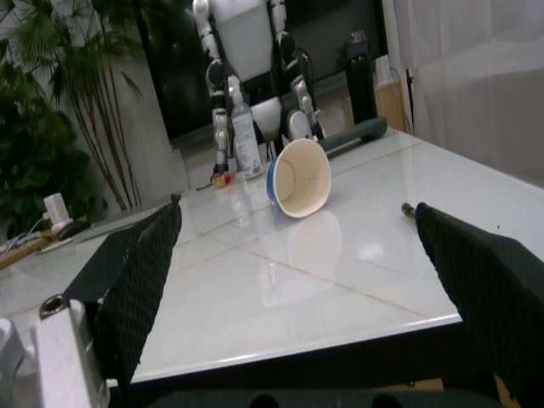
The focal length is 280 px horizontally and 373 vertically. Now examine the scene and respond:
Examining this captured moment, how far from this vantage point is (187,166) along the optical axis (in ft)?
8.967

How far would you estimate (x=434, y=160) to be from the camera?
0.432 m

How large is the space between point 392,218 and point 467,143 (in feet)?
4.605

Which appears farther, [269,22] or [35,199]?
[35,199]

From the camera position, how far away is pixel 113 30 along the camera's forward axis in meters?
2.425

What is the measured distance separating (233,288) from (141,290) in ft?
0.735

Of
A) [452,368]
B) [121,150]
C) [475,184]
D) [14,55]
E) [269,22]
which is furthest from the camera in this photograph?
[121,150]

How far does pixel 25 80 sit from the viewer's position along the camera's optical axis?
2066 mm

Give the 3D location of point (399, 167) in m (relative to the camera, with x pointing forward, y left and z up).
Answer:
(0.459, -0.217, 0.049)

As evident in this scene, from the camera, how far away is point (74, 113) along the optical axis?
8.398 feet

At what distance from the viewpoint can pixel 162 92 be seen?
247.8 centimetres

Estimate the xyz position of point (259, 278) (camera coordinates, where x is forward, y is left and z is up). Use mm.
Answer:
(306, 12, -60)

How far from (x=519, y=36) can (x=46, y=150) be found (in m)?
3.231

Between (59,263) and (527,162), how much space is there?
1.598m

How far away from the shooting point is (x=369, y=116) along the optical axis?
0.818 meters

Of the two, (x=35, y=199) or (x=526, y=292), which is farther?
(x=35, y=199)

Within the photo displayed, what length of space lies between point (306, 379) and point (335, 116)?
238.3 cm

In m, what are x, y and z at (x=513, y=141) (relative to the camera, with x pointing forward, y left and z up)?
(1.108, -0.989, 0.197)

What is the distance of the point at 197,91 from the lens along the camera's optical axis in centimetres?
243.1

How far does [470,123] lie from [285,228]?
139.4 centimetres

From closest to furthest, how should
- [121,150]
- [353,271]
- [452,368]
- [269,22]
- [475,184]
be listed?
[452,368], [353,271], [475,184], [269,22], [121,150]

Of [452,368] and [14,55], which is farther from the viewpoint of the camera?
[14,55]

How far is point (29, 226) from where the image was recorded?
237.5cm
